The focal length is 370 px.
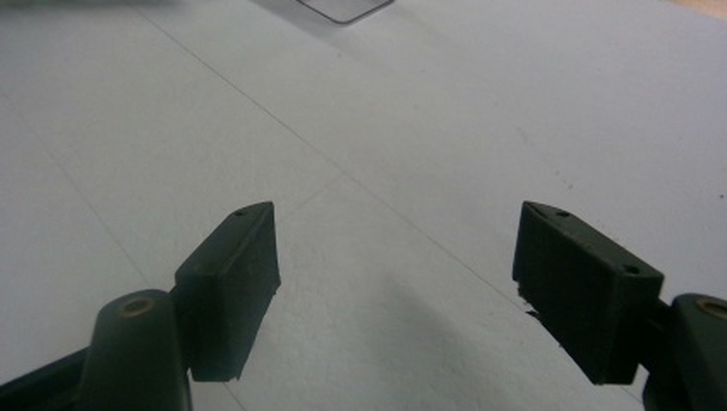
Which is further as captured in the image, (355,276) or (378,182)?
(378,182)

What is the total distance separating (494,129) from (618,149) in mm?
65

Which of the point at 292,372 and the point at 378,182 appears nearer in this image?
the point at 292,372

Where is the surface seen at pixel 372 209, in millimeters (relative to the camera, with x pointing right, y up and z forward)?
(5, -2, 167)

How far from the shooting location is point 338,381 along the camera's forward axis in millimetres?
127

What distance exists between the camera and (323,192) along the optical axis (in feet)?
0.563

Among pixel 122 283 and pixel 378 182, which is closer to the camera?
pixel 122 283

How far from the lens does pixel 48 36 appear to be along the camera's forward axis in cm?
22.9

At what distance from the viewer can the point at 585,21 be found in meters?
0.268

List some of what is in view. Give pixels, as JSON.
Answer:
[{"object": "clear box", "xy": [343, 7]}]

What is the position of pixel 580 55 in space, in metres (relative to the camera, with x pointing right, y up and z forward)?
(0.143, 0.098, 0.243)

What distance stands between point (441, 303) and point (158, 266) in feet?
0.369

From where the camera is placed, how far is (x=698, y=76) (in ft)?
0.773

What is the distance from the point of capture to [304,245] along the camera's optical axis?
0.156 metres

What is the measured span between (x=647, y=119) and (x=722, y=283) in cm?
10.0

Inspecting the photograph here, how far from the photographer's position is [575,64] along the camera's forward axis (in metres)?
0.237

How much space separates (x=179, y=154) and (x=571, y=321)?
0.175m

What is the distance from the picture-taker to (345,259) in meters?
0.153
